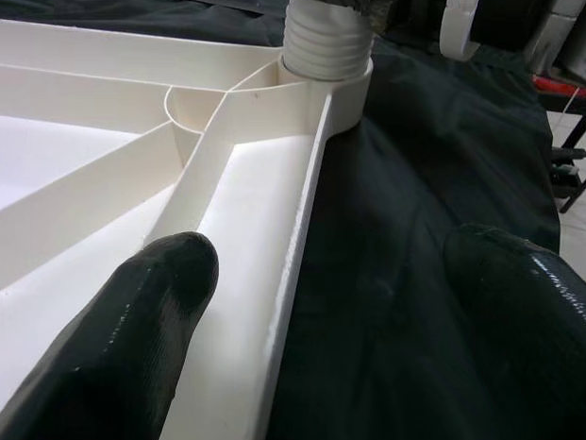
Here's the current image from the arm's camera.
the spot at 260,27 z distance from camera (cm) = 38.0
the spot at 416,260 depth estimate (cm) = 18.2
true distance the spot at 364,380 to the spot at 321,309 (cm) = 3.2
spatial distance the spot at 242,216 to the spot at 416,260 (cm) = 8.4
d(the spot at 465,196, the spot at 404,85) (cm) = 14.2
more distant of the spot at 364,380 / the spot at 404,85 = spot at 404,85
